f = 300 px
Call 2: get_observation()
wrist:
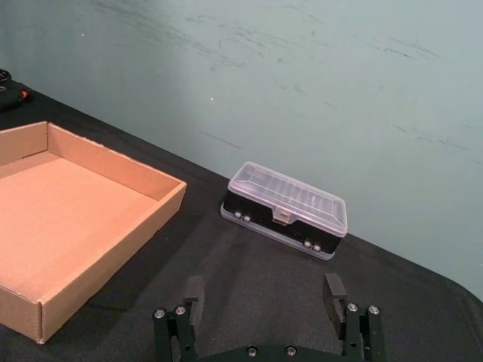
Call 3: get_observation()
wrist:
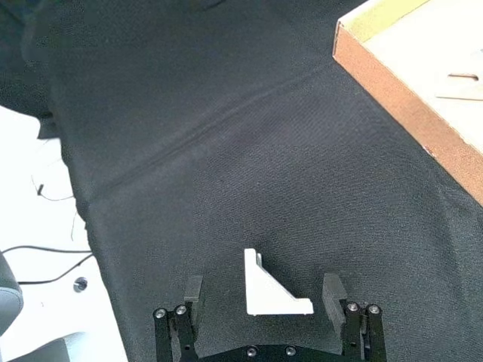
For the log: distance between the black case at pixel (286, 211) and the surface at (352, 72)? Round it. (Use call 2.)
The vector from the black case at pixel (286, 211) to the surface at (352, 72) has a length of 16 inches.

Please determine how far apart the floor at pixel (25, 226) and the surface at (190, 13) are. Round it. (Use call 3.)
Measured point to point, the floor at pixel (25, 226) and the surface at (190, 13) are 36 inches apart.

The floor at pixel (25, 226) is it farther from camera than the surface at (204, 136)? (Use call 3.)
yes

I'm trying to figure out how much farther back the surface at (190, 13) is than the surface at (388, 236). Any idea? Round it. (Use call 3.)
Seen from the camera, the surface at (190, 13) lies further off than the surface at (388, 236) by about 4 inches.

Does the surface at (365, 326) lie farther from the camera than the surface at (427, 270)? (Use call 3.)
no

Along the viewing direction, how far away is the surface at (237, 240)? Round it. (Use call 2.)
The distance from the camera to the surface at (237, 240) is 14 inches.

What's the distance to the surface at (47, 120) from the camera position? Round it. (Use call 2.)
The range from the camera to the surface at (47, 120) is 18 inches.

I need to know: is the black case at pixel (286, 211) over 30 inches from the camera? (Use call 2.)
no

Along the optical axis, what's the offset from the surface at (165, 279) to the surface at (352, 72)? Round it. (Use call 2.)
The surface at (352, 72) sits deeper in the scene than the surface at (165, 279), by 13 inches.

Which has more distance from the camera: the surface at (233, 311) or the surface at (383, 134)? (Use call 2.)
Between the surface at (383, 134) and the surface at (233, 311), the object deeper in the scene is the surface at (383, 134).

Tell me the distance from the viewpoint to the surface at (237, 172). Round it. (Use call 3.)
Seen from the camera, the surface at (237, 172) lies at a depth of 10 inches.

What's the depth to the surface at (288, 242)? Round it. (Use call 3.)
Looking through the camera, the surface at (288, 242) is about 9 inches away.

